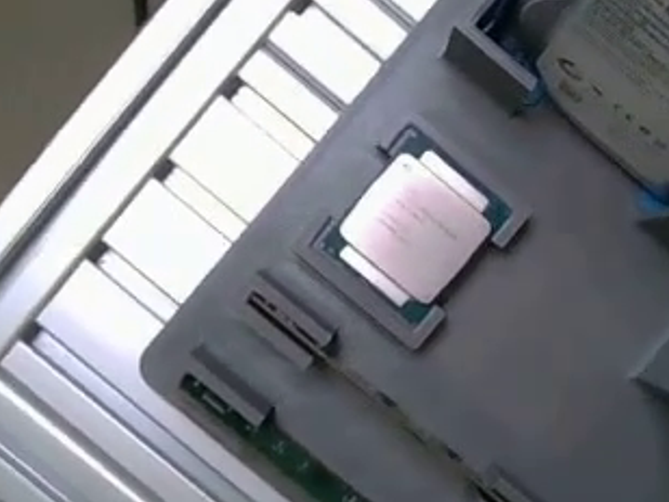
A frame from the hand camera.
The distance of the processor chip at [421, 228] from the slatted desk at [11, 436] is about 17.6 cm.
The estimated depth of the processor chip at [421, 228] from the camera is 29.8 cm.
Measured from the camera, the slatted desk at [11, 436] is 32.8 cm away.
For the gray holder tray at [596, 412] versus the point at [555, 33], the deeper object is the gray holder tray at [596, 412].
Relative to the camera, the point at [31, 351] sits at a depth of 32.7 cm.
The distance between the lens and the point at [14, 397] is 32.8 cm.
